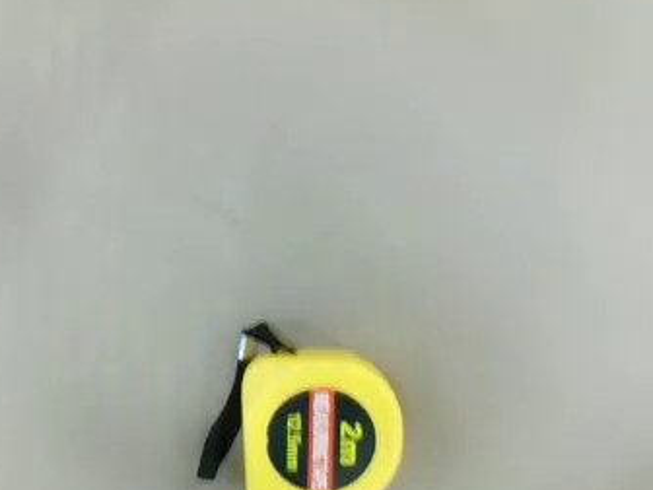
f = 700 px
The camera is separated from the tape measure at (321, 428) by 240 mm.
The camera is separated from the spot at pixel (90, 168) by 258 mm.
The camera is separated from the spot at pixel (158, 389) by 262 mm.
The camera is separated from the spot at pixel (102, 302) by 260 mm.
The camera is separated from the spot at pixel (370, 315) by 261 mm.
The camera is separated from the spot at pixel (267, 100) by 257 mm.
